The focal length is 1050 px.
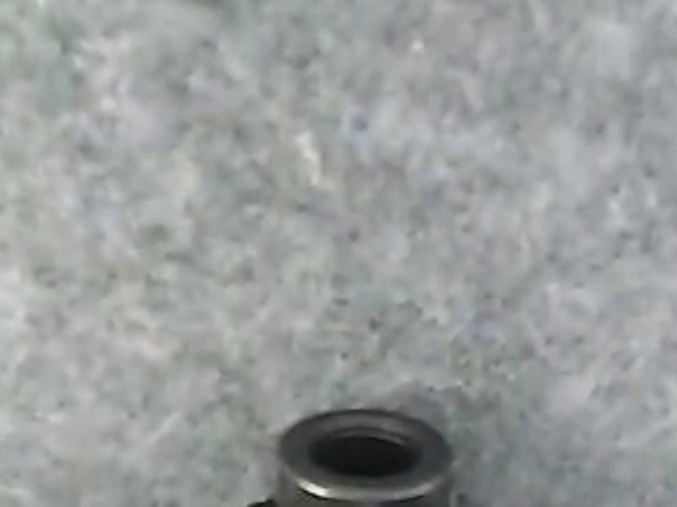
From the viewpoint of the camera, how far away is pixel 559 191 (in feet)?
0.373

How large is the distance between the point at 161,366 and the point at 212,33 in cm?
3.7

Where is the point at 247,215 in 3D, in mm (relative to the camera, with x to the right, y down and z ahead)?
(-10, -4, 117)

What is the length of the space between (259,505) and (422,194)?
0.134 ft

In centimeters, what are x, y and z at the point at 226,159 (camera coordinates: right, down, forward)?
(-1.2, -1.0, 11.6)

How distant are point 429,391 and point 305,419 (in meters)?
0.015

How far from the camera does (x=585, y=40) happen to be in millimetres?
110

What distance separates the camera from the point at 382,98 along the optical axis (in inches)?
4.45

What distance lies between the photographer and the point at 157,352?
12.1cm

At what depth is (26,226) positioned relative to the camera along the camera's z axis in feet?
0.391

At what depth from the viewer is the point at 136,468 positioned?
0.125m

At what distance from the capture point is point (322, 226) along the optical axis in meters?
0.116

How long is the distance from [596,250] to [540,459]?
26mm

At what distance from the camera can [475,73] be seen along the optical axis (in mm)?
112

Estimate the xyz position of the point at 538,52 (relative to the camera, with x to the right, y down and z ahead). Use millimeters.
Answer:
(21, -21, 111)

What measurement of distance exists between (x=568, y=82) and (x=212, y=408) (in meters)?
0.054

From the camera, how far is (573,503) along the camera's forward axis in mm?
122
